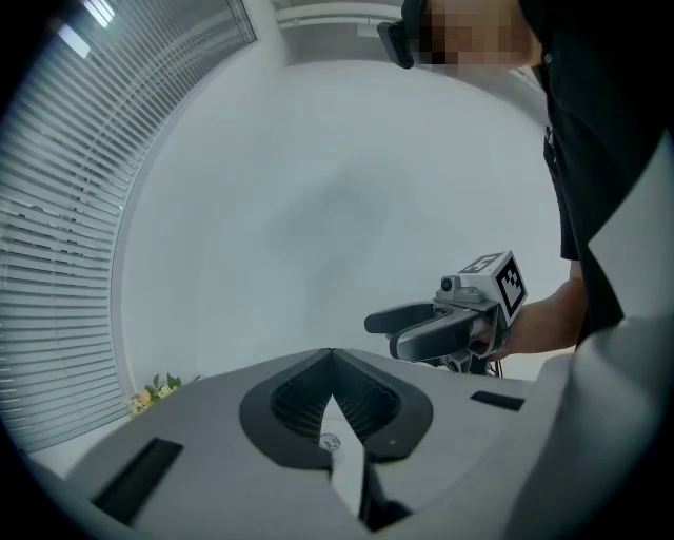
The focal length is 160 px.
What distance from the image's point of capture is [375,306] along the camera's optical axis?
427 mm

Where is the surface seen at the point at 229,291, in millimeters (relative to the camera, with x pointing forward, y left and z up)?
(473, 360, -72)

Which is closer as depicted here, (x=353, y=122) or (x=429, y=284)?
(x=429, y=284)

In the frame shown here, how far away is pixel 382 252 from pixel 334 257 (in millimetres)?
140

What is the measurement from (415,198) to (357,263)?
28.5cm

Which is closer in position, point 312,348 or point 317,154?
point 312,348

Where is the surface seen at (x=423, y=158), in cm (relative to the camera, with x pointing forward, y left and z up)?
(47.0, -32.1, 40.9)

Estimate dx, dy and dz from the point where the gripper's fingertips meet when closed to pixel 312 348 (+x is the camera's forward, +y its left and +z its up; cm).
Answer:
(31.5, 7.7, -17.1)

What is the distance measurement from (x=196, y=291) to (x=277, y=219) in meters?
0.40

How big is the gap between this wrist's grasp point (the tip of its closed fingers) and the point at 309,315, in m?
0.35

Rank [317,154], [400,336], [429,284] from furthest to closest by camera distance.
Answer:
[317,154]
[429,284]
[400,336]

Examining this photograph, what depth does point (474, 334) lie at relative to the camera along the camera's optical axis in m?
0.12

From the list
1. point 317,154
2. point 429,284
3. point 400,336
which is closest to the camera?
point 400,336

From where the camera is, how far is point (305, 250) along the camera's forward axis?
1.513 ft

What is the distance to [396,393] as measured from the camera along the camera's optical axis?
5.0 centimetres

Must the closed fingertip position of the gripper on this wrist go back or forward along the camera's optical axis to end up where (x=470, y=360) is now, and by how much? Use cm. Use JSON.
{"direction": "forward", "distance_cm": 2.4}

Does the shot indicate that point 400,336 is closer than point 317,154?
Yes

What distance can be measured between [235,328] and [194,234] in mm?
356

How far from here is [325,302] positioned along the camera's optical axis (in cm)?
43.9

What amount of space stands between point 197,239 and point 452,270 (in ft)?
2.79

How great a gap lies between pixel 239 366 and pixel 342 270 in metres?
0.48

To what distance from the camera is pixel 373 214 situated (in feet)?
1.50

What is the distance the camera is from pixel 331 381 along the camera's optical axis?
9.9 cm

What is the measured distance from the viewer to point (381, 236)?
0.45 metres

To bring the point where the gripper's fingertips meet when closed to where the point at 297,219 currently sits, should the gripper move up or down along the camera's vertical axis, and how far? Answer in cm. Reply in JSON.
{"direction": "up", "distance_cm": 21.0}

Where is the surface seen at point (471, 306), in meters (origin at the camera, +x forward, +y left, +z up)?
(0.139, -0.145, -0.039)

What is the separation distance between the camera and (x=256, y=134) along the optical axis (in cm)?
53.8
